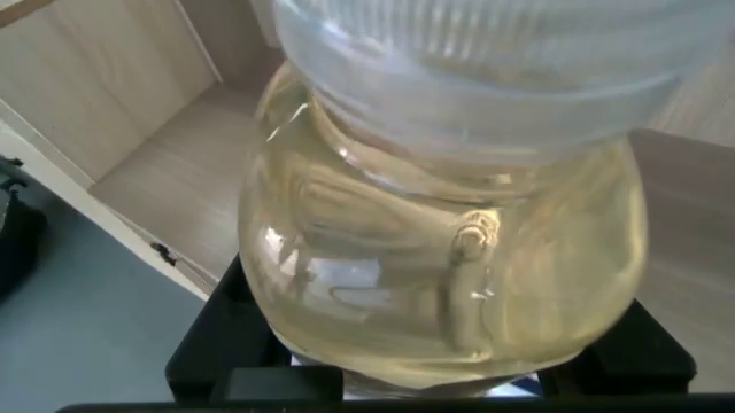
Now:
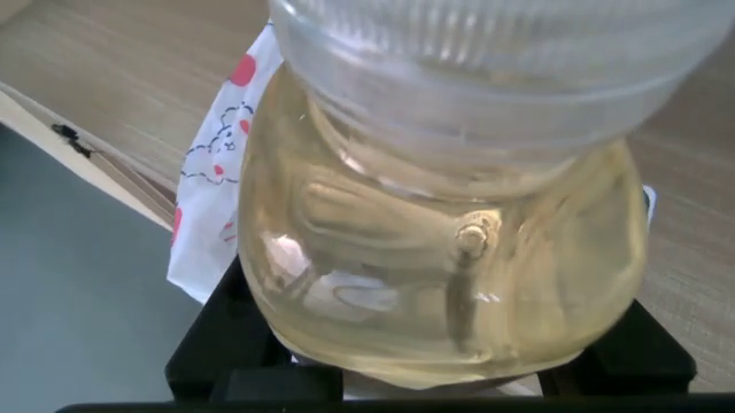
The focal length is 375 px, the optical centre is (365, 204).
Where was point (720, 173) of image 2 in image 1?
[684, 274]
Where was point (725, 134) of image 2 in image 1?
[686, 238]
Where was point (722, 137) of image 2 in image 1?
[684, 240]
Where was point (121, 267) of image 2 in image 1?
[166, 349]
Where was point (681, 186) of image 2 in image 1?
[651, 286]
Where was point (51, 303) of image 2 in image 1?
[102, 386]
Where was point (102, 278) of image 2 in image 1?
[149, 360]
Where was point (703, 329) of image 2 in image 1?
out of view
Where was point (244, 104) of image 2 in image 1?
hidden
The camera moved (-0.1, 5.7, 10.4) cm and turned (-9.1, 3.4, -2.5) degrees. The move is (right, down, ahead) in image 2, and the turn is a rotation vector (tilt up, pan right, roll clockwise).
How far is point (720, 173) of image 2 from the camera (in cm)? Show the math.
Match in image 1: (684, 274)
Lens distortion: small
Without the rotation = (684, 274) rotated by (9.1, -3.4, 2.5) degrees = (640, 224)
Disparity in x = 640 − 720 = -80 px
Pixels from centre = 640 − 365 = 275 px
Depth = (focal length × move right − pixels from centre × move ahead) ÷ disparity = (375 × (-0.1) − 275 × 10.4) ÷ (-80) = (-37.5 − 2860) ÷ (-80) = -2897.5 ÷ (-80) = 36.2 cm
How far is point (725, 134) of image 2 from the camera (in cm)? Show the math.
Match in image 1: (686, 238)
Lens distortion: small
Without the rotation = (686, 238) rotated by (9.1, -3.4, 2.5) degrees = (648, 191)
Disparity in x = 648 − 725 = -77 px
Pixels from centre = 648 − 365 = 283 px
Depth = (focal length × move right − pixels from centre × move ahead) ÷ disparity = (375 × (-0.1) − 283 × 10.4) ÷ (-77) = (-37.5 − 2943.2) ÷ (-77) = -2980.7 ÷ (-77) = 38.7 cm
